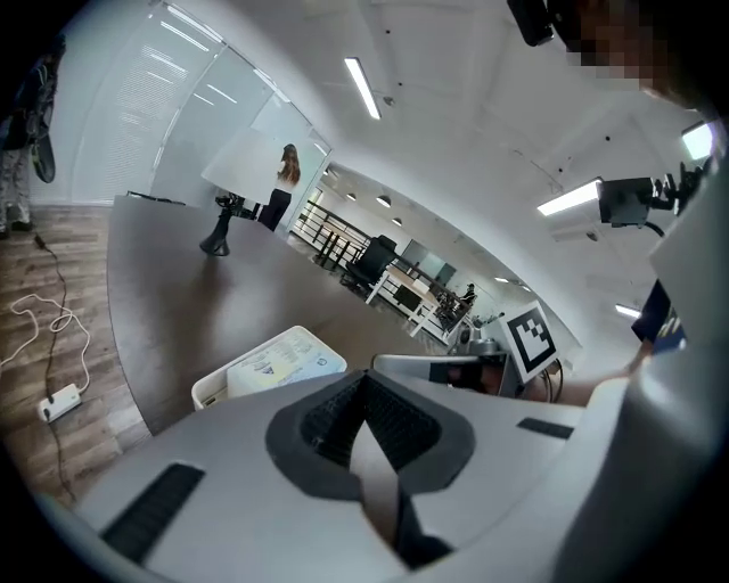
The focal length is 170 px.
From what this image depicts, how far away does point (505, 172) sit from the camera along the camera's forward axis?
90.80 inches

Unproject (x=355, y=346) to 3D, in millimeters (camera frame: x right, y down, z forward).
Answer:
(-21, 165, 468)

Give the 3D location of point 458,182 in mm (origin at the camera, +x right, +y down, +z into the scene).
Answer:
(1843, -2052, 2786)

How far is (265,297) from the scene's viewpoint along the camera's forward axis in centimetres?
42.2

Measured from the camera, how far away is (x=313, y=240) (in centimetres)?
398.3

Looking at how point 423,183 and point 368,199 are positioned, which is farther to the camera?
point 368,199

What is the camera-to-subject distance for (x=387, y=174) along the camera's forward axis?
3.161 m

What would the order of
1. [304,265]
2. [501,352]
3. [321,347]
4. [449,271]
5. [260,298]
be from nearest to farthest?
[501,352] < [321,347] < [260,298] < [304,265] < [449,271]

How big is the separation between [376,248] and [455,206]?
1794 mm

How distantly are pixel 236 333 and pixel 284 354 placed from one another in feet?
0.410

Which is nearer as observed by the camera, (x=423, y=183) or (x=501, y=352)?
(x=501, y=352)

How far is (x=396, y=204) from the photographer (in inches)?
177.00

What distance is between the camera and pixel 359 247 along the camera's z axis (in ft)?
11.273

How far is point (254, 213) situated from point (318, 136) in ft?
7.039

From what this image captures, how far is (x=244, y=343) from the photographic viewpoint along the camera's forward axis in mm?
274

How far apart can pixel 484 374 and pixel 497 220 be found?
3836mm

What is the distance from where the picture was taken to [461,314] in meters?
3.536
